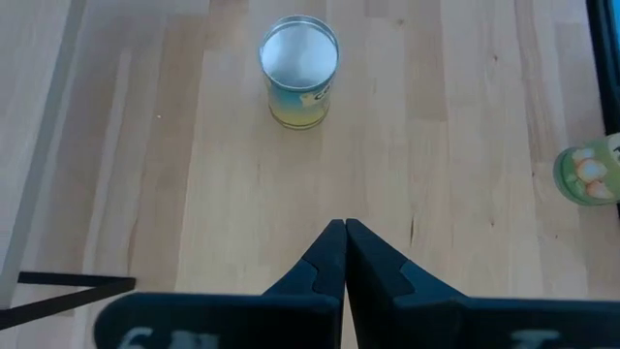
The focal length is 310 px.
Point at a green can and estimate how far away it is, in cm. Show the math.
Pixel: (586, 168)
Endpoints: (586, 144), (586, 205)
Span in pixels = 205 − 144 = 61 px
True span ≈ 6.5 cm
Depth = focal length × true span ÷ span in pixels = 310 × 6.5 ÷ 61 = 33.0 cm
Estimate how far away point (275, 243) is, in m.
0.32
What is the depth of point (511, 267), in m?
0.33
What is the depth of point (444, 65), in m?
0.37
